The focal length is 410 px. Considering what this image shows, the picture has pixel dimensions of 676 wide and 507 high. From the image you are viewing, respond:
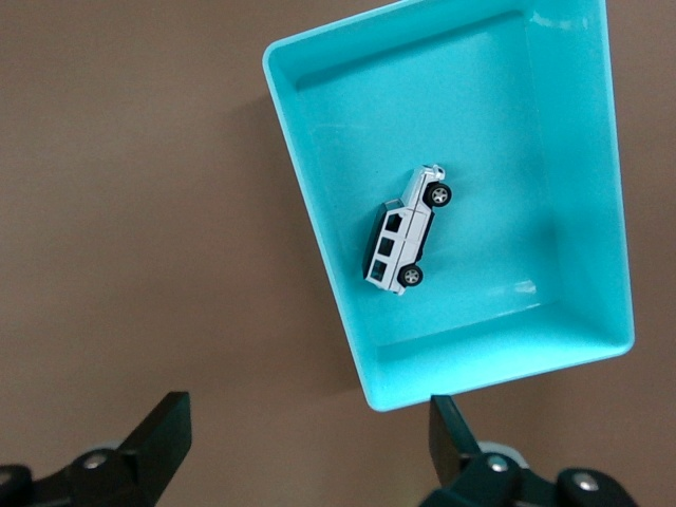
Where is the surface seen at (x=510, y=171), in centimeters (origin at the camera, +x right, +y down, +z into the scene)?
(17.1, -8.4, 41.0)

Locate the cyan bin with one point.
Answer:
(496,364)

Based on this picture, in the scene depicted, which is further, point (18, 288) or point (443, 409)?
point (18, 288)

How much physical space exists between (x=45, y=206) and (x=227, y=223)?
187mm

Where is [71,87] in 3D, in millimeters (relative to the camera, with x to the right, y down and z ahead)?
(-256, -160, 385)

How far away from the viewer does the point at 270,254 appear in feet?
1.417

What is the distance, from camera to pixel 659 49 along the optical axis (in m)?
0.379

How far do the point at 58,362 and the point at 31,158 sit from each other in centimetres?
22.9

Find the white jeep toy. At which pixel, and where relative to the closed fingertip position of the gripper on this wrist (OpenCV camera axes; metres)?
(407, 236), offset (0.073, -0.078, 0.219)

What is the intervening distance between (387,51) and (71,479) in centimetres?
38.3

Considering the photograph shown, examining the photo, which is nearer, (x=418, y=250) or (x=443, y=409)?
(x=443, y=409)

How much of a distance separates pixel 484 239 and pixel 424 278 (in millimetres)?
75

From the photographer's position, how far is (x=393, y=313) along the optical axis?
45.3 centimetres

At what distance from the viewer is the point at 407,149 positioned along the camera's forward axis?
40.3cm

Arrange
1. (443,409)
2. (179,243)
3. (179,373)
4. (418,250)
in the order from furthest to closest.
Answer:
(179,373) → (179,243) → (418,250) → (443,409)

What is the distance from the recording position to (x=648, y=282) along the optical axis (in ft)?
1.449

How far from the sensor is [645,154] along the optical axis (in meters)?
0.405

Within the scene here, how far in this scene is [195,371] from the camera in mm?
469

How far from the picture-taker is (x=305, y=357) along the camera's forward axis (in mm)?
465
